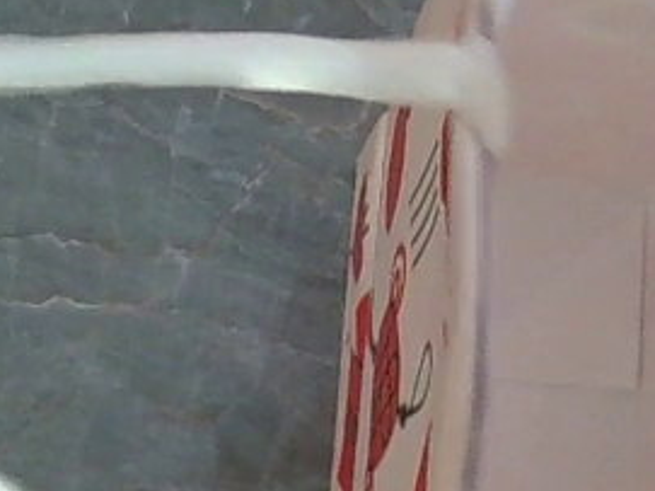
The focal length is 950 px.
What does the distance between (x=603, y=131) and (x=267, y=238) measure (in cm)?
12.0

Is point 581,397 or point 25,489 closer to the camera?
point 25,489

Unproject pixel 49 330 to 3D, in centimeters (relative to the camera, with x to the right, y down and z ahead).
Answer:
(-9.5, 2.9, 32.8)

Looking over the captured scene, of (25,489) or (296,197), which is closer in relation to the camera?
(25,489)

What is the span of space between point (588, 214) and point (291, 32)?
0.13m

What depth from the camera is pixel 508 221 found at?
34.9 cm

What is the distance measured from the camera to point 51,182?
337 mm

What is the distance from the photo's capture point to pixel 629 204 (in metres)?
0.35

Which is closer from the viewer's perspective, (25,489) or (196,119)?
(25,489)

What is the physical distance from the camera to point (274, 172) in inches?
13.59

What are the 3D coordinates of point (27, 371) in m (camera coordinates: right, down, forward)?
(-0.102, 0.043, 0.325)

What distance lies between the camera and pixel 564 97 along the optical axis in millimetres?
276

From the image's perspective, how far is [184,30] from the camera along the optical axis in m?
0.35

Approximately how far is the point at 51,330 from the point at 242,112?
102mm

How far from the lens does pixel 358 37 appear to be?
35.8 centimetres

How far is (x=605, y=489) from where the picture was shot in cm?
33.5

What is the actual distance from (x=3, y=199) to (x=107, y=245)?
39 mm

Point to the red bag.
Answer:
[387, 482]
